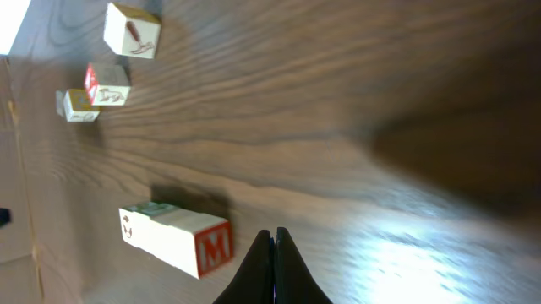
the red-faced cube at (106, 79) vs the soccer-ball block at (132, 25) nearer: The soccer-ball block
